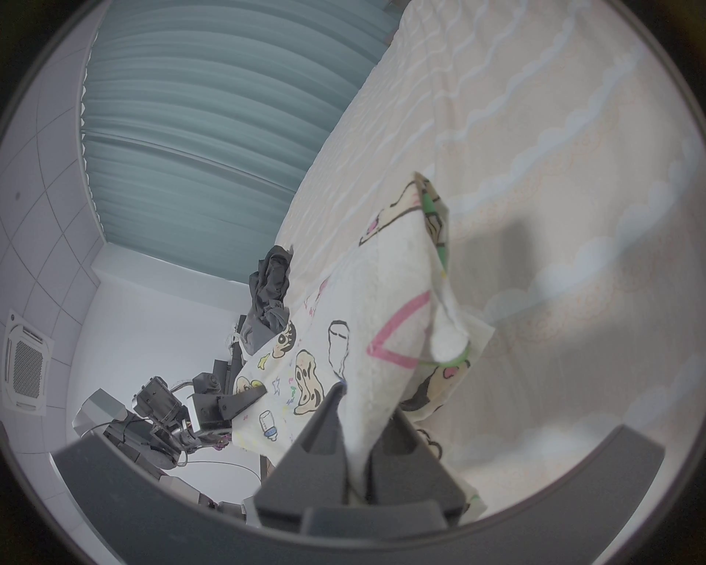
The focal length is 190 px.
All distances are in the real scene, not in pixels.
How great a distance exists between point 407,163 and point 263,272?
1.955 feet

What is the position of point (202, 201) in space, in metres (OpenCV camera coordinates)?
(-1.390, -0.746, 1.395)

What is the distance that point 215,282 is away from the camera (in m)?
2.248

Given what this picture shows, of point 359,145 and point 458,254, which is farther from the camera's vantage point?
point 359,145

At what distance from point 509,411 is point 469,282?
0.077 metres

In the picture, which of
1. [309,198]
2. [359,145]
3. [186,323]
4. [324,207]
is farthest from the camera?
[186,323]

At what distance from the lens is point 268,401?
178mm

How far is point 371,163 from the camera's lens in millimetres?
291

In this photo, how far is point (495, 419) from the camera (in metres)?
0.070

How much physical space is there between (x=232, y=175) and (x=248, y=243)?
784 millimetres

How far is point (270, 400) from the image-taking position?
0.177 metres

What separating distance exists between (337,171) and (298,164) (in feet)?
3.669

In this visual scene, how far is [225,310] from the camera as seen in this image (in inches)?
87.81

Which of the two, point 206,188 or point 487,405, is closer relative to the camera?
point 487,405

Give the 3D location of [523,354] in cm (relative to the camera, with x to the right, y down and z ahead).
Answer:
(8.7, 3.6, 7.4)

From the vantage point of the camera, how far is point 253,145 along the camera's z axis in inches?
44.85

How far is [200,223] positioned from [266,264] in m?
1.629

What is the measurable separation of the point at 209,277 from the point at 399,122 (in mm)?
2832

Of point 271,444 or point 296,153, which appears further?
point 296,153

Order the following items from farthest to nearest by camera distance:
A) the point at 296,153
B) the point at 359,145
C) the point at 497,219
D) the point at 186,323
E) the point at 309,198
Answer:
the point at 186,323
the point at 296,153
the point at 309,198
the point at 359,145
the point at 497,219

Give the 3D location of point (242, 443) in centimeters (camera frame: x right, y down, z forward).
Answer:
(-12.8, 18.6, 16.0)

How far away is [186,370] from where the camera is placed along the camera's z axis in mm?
1782

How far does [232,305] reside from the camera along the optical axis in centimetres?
228.8
